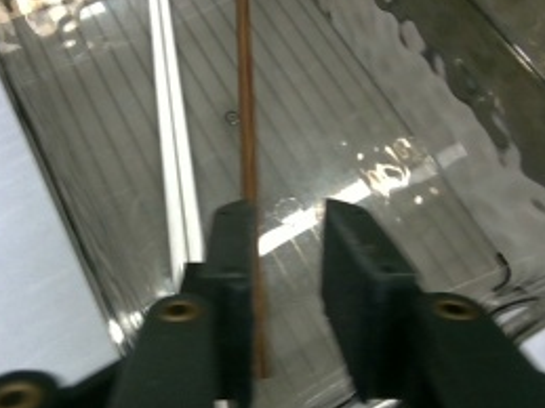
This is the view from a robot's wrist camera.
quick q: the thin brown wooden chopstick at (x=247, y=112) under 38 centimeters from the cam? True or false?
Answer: true
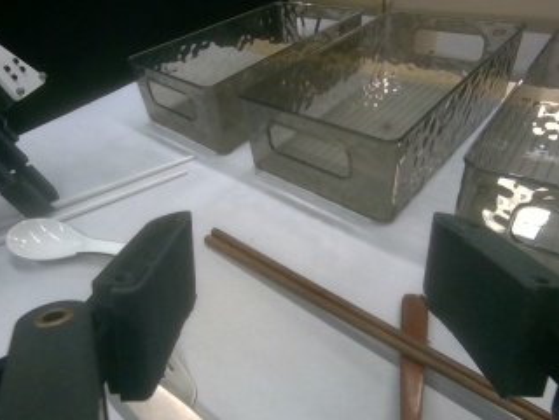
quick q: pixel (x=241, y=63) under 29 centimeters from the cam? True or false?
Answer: false
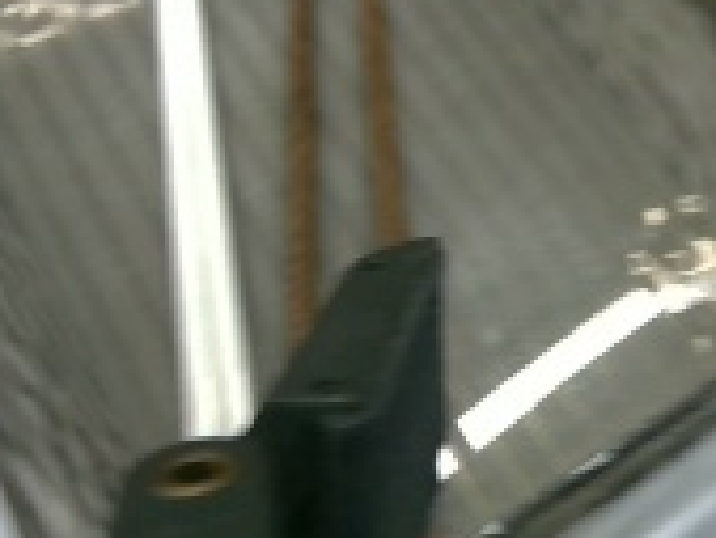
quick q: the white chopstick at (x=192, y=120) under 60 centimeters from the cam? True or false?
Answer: true
